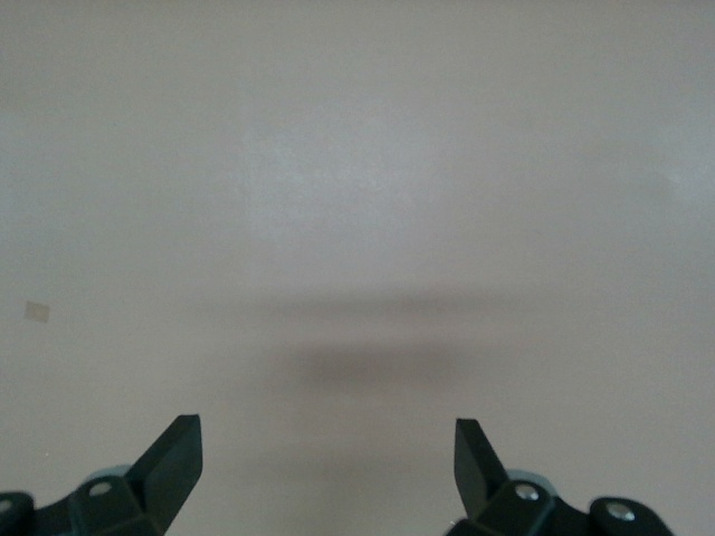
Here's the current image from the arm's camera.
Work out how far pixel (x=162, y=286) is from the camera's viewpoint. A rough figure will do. The depth is 56 centimetres.
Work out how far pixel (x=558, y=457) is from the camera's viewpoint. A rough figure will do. The depth is 59 centimetres.
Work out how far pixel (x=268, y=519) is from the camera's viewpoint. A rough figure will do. The depth is 59 centimetres.
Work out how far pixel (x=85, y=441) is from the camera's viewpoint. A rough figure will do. The depth is 57 centimetres.
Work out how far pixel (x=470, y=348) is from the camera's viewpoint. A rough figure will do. The depth is 57 centimetres.
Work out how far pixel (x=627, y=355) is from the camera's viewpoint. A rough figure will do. The depth is 58 centimetres.
